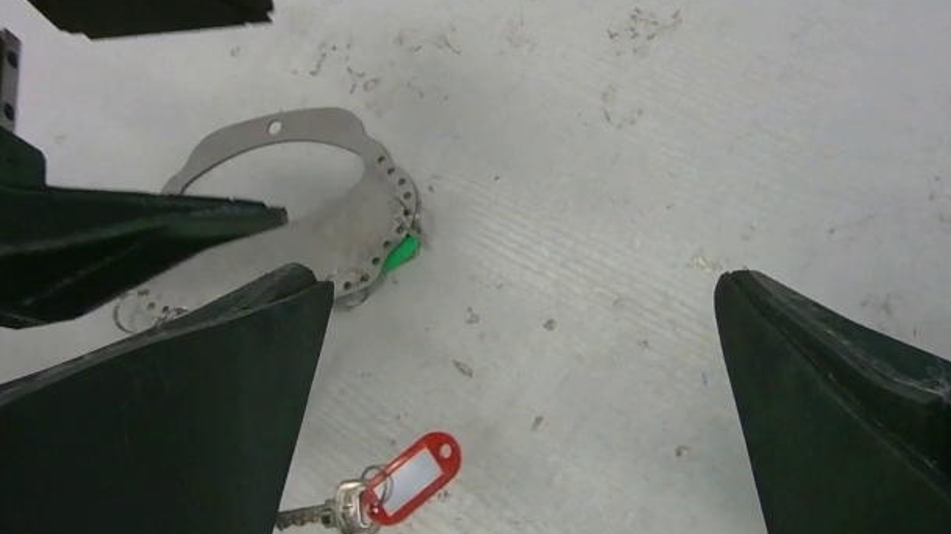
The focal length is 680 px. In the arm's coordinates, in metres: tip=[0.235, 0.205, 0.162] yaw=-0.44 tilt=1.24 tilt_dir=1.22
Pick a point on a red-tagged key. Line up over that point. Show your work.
Red-tagged key: pixel (414, 475)
Where the gripper would land: (614, 359)
Offset right in the picture ≈ -0.090 m
Offset up in the picture ≈ -0.049 m
Picture right, in the arm's axes = (cos(yaw), sin(yaw)) = (cos(-0.44), sin(-0.44)) = (0.905, -0.426)
Picture up, in the arm's axes = (-sin(yaw), cos(yaw)) = (0.426, 0.905)
Move = offset right · picture right + offset up · picture up = -0.090 · (0.905, -0.426) + (-0.049) · (0.426, 0.905) = (-0.102, -0.006) m
Goal = tip + move = (0.235, 0.205) + (-0.102, -0.006) = (0.133, 0.199) m
Distance to move = √((-0.102)² + (-0.006)²) = 0.102 m
Lined up before moving (within 0.02 m)? 0.102 ≥ 0.02, so no
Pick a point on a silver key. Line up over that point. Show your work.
Silver key: pixel (336, 514)
Where the gripper would land: (614, 359)
Offset right in the picture ≈ -0.126 m
Offset up in the picture ≈ -0.066 m
Picture right, in the arm's axes = (cos(yaw), sin(yaw)) = (cos(-0.44), sin(-0.44)) = (0.905, -0.426)
Picture up, in the arm's axes = (-sin(yaw), cos(yaw)) = (0.426, 0.905)
Move = offset right · picture right + offset up · picture up = -0.126 · (0.905, -0.426) + (-0.066) · (0.426, 0.905) = (-0.142, -0.006) m
Goal = tip + move = (0.235, 0.205) + (-0.142, -0.006) = (0.093, 0.199) m
Distance to move = √((-0.142)² + (-0.006)²) = 0.142 m
Lined up before moving (within 0.02 m)? 0.142 ≥ 0.02, so no
